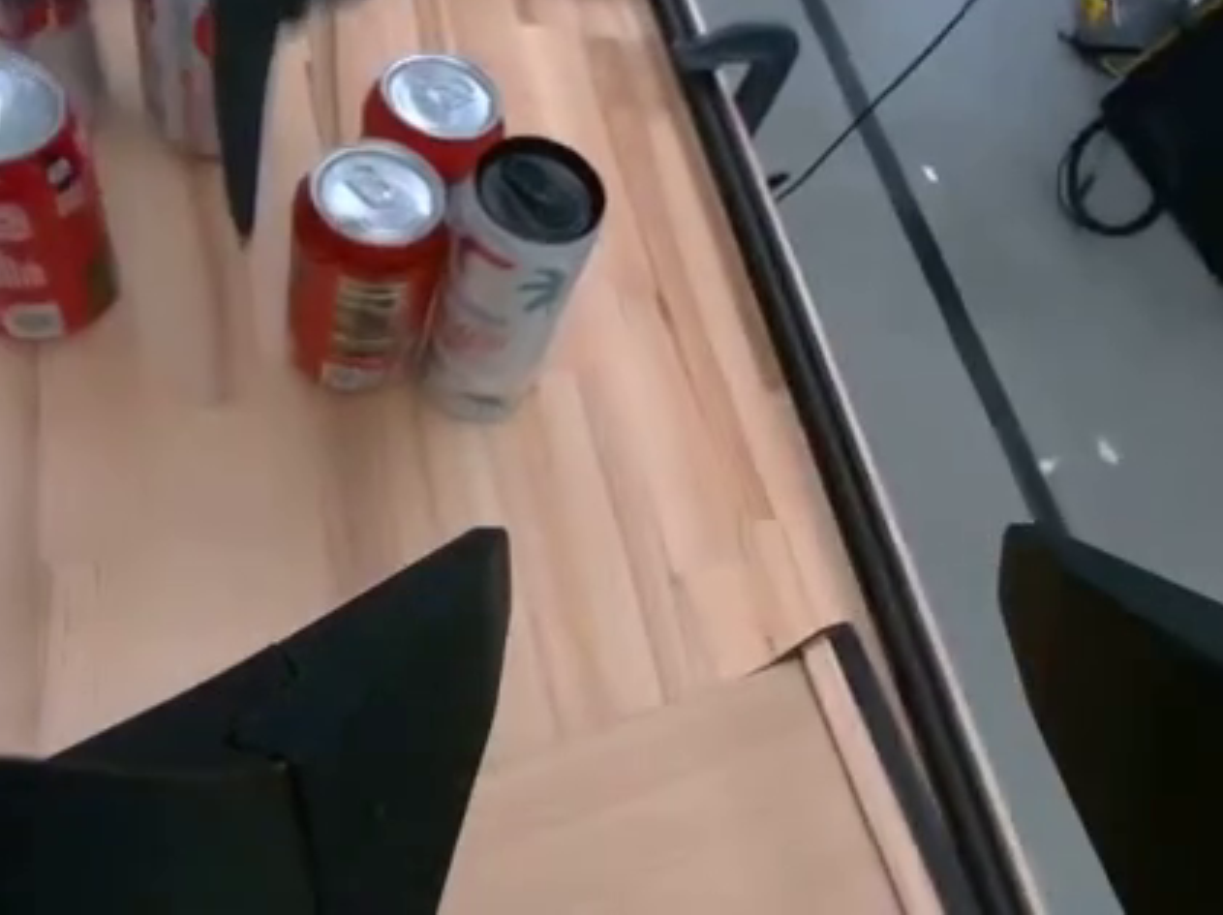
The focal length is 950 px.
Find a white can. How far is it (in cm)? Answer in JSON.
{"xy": [10, 4], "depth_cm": 40.5}
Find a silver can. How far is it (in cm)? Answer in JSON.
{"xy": [527, 201], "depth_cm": 37.7}
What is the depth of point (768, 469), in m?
0.544
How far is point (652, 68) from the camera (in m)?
0.674
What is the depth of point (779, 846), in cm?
29.8
